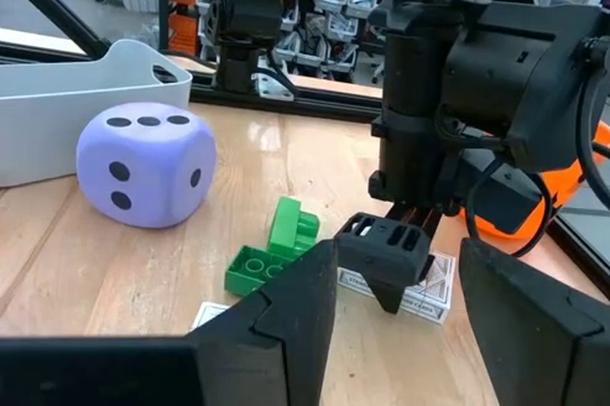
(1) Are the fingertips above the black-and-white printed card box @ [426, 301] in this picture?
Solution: Yes.
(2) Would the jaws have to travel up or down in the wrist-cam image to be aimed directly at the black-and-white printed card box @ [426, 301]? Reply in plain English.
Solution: In the picture, down.
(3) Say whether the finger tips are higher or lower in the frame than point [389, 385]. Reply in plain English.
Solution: In the frame, the finger tips appear higher than point [389, 385].
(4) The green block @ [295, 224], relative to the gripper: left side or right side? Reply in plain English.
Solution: Should be left.
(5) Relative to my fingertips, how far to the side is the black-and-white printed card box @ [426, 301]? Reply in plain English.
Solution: 0.043 m right, more or less.
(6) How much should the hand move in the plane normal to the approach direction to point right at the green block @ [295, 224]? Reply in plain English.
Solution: Move 0.062 m left and 0.089 m down.
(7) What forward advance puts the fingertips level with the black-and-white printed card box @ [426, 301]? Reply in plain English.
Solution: About 0.169 m along the axis.
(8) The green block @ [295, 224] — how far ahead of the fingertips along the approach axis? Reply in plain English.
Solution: Still 0.199 m.
